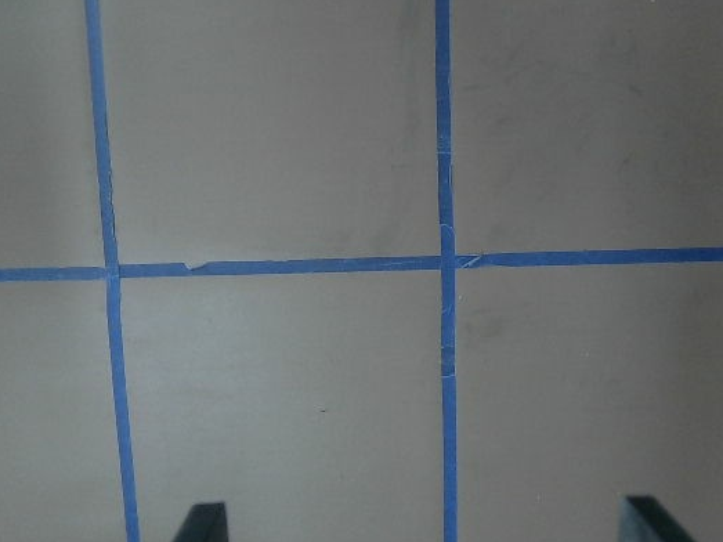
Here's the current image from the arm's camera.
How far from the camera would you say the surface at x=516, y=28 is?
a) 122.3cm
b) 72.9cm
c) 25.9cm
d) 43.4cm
d
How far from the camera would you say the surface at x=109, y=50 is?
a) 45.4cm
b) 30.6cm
a
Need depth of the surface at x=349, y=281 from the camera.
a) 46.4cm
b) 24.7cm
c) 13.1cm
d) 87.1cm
a
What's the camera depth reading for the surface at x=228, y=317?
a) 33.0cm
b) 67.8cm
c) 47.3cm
c
